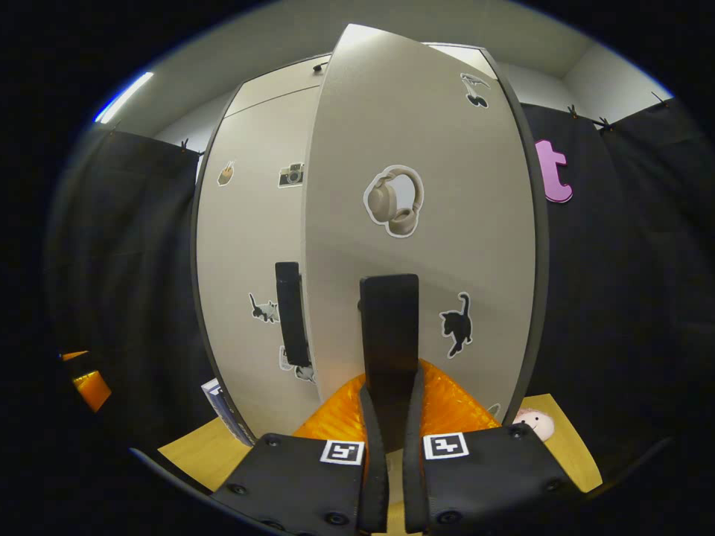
Is the surface at [519, 416] further away from the camera than the cat sticker at pixel [456, 324]? -> Yes.
how far away is the surface at [478, 321] from the camera in this shot
I need it in centimeters. Reply in plain English. -> Looks like 12 centimetres.
how far apart the cat sticker at pixel [456, 324] and the surface at [503, 236]
I need it in centimeters. Reply in plain English. -> 7 centimetres
What distance is the surface at [503, 236] from the camera at (centimeters)? Reply in plain English. -> 12 centimetres or so.
distance from the surface at [495, 381] to the surface at [478, 321] (centimeters)? Reply in plain English. -> Just about 6 centimetres.
Which one is more in the foreground, the surface at [495, 381] or the surface at [548, 141]? Reply in plain English. -> The surface at [495, 381] sits closer.
what is distance of the surface at [454, 362] to the camera
I need it in centimeters. Reply in plain English. -> The camera is 12 centimetres from the surface at [454, 362].
